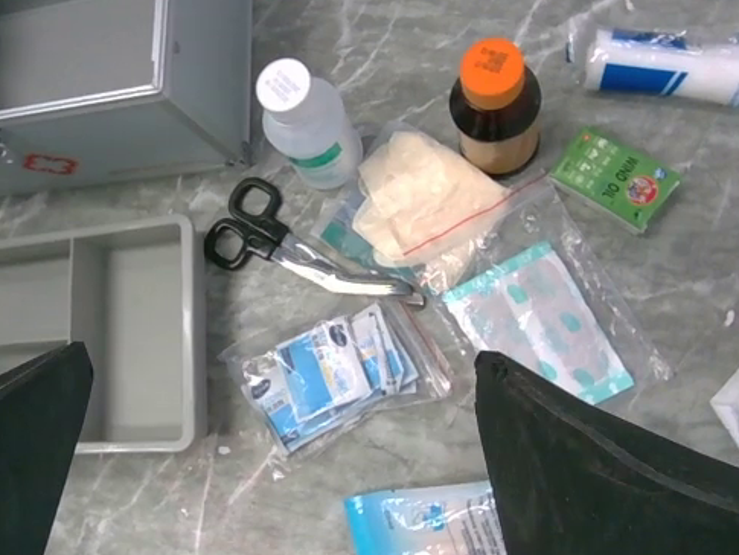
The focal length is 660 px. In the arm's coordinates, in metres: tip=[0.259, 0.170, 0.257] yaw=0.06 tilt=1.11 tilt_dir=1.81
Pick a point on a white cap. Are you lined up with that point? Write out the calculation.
White cap: at (282, 87)
Spot straight below the gripper: (436, 396)
Error right in the picture: about -0.055 m
Error up in the picture: about 0.149 m
Picture right, in the arm's axes = (cos(yaw), sin(yaw)) = (cos(0.06), sin(0.06)) = (0.998, 0.060)
Picture up, in the arm's axes = (-sin(yaw), cos(yaw)) = (-0.060, 0.998)
Move = error right * picture right + error up * picture up = -0.055 * (0.998, 0.060) + 0.149 * (-0.060, 0.998) = (-0.064, 0.145) m
Target = tip + move = (0.259, 0.170) + (-0.064, 0.145) = (0.195, 0.315) m
Length of the move = sqrt((-0.064)^2 + 0.145^2) = 0.158 m
Lined up (within 0.02 m)? 0.158 >= 0.02, so no
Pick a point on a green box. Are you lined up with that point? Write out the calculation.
Green box: at (605, 171)
Spot straight below the gripper: (436, 396)
Error right in the picture: about 0.096 m
Error up in the picture: about 0.115 m
Picture right, in the arm's axes = (cos(yaw), sin(yaw)) = (cos(0.06), sin(0.06)) = (0.998, 0.060)
Picture up, in the arm's axes = (-sin(yaw), cos(yaw)) = (-0.060, 0.998)
Move = error right * picture right + error up * picture up = 0.096 * (0.998, 0.060) + 0.115 * (-0.060, 0.998) = (0.089, 0.121) m
Target = tip + move = (0.259, 0.170) + (0.089, 0.121) = (0.348, 0.291) m
Length of the move = sqrt(0.089^2 + 0.121^2) = 0.150 m
Lined up (within 0.02 m)? 0.150 >= 0.02, so no
